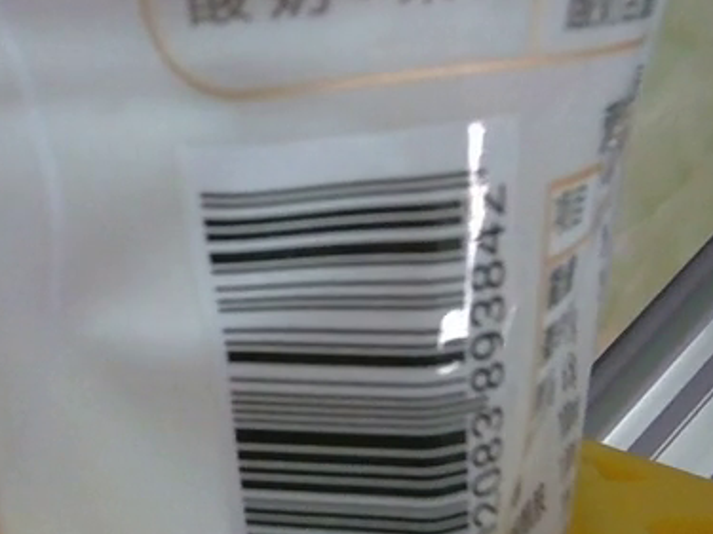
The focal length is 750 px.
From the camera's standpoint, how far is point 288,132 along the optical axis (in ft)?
0.158

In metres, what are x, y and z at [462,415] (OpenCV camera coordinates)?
(0.008, 0.010, 0.055)

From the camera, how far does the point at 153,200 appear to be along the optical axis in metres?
0.050

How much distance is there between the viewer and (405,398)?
5.4cm

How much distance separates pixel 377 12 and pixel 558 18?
0.013m

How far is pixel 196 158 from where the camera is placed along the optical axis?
0.159ft

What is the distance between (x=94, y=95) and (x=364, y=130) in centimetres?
1.8

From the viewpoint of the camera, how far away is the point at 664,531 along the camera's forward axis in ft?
0.229

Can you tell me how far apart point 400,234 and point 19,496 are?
0.037 metres

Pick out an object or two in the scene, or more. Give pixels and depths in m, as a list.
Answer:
- white-labelled bottle (270, 118): 0.048 m

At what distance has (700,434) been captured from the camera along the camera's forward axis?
21.4 centimetres

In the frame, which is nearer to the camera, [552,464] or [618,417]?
[552,464]

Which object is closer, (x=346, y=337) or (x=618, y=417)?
(x=346, y=337)

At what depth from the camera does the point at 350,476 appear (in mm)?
56

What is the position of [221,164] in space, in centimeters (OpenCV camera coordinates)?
(-0.9, -0.7, 4.9)

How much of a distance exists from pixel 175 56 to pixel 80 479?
33 mm

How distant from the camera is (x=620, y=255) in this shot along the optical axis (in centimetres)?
18.7
